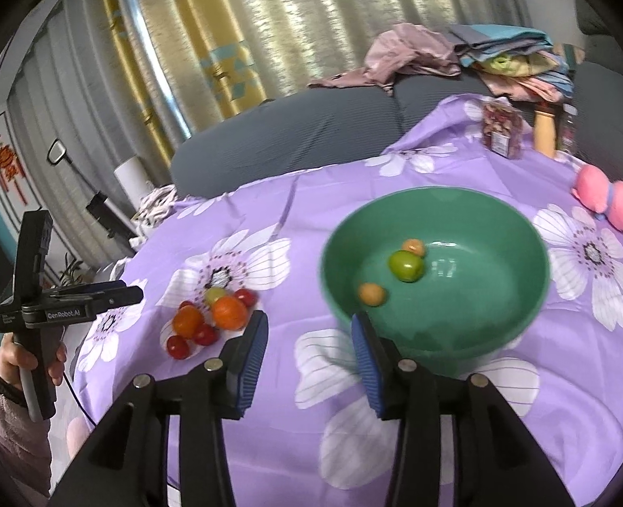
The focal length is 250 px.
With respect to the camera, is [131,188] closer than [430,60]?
No

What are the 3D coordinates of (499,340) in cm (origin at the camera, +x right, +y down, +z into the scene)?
(10.7, 4.9, 10.5)

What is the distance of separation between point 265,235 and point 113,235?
141.3cm

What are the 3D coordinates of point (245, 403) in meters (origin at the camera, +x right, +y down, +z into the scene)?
(-0.023, 0.051, 0.072)

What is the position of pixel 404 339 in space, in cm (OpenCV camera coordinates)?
(8.5, 7.9, 20.7)

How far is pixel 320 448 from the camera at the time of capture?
0.13 m

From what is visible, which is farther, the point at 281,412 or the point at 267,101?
the point at 267,101

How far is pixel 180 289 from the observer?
14.29 inches

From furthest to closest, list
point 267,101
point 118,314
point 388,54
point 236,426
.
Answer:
point 267,101 → point 388,54 → point 118,314 → point 236,426

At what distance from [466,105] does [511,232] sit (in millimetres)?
453

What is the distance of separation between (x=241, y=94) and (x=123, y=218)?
102.7cm

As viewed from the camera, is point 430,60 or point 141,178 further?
point 141,178

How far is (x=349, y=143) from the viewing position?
596mm

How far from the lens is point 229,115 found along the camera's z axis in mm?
988

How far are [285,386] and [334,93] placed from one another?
664 millimetres

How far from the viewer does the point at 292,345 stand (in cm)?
22.5

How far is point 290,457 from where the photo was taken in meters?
0.14

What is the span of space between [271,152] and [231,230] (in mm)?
305

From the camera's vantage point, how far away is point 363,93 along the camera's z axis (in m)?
0.54

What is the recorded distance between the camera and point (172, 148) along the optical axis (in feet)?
3.52

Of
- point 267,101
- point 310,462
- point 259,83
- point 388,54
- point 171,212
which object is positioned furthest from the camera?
point 259,83

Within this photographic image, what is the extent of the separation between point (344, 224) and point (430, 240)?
0.11 m

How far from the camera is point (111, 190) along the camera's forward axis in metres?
1.23
